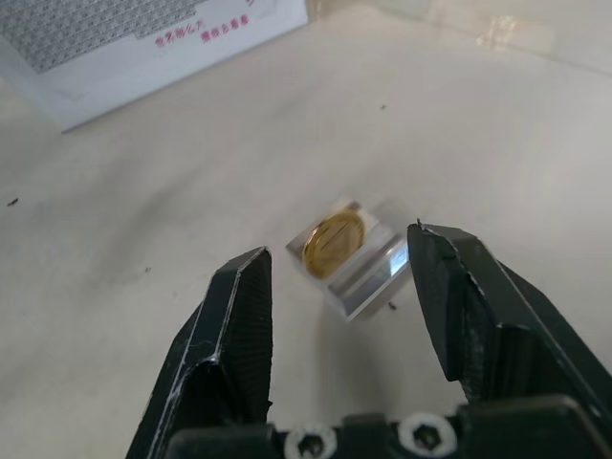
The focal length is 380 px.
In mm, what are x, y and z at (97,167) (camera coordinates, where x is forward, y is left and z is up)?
(183, 100, 30)

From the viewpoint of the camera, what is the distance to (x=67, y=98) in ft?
0.66

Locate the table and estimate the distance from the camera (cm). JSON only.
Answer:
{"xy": [114, 249], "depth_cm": 15.1}

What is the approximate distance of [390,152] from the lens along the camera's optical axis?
0.16 metres

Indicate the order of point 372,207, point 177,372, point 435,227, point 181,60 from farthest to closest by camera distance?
point 181,60 → point 372,207 → point 435,227 → point 177,372

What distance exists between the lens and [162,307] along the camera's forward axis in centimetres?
13.2

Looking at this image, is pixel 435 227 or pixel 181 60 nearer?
pixel 435 227

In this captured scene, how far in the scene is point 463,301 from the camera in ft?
0.23

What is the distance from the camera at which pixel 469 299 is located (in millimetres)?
68

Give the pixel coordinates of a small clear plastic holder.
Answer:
(359, 262)

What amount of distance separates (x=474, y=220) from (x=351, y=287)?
51mm

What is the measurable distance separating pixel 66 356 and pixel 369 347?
0.10 metres

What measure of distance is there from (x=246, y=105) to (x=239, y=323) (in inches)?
5.88

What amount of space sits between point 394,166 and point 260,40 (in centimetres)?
12.0

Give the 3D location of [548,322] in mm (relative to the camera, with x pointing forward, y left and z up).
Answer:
(61, -41, -15)

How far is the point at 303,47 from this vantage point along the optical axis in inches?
8.61

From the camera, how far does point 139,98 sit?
213mm

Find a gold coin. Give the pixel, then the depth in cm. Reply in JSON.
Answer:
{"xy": [333, 241], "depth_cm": 12.4}

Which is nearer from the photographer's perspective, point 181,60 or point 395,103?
point 395,103

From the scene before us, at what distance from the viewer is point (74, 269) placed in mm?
148
